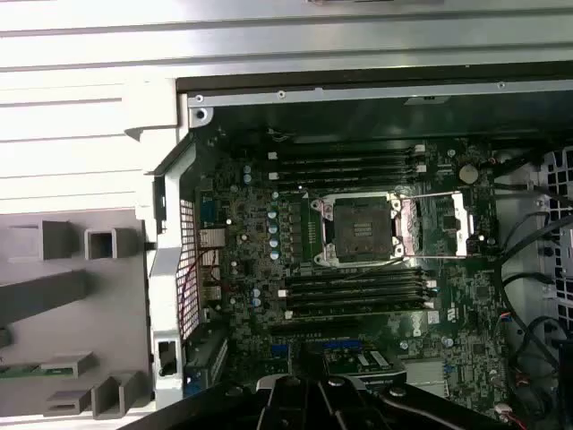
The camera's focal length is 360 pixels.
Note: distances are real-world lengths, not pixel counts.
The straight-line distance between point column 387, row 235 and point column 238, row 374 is 0.207 meters.
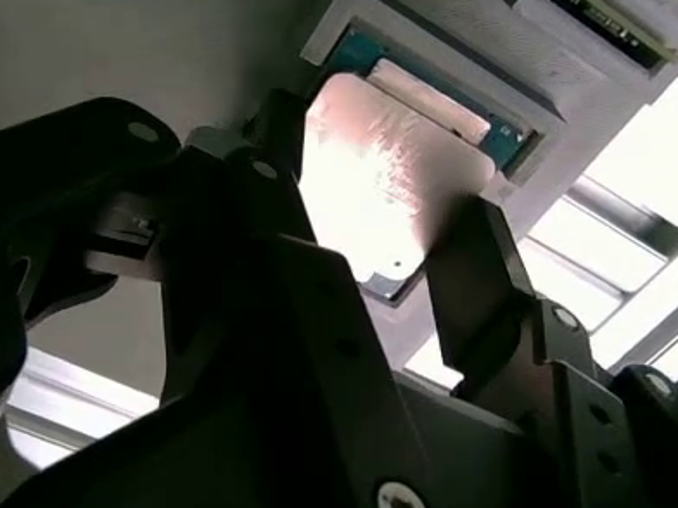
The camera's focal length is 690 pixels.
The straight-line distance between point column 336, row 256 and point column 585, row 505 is 0.044 meters.
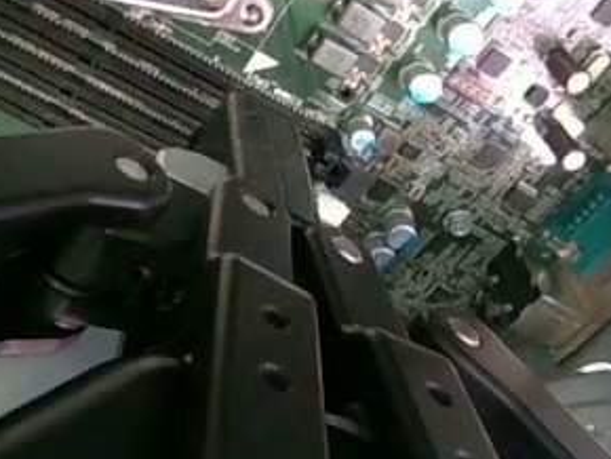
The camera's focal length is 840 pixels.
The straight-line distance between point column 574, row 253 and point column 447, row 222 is 0.036 meters.
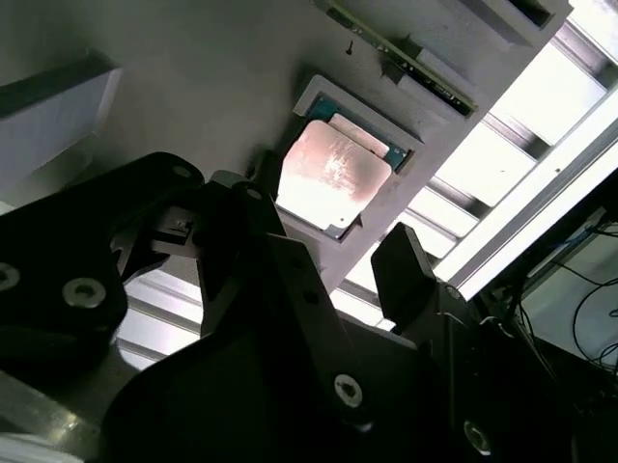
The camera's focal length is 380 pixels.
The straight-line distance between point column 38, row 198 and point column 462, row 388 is 0.205 meters.
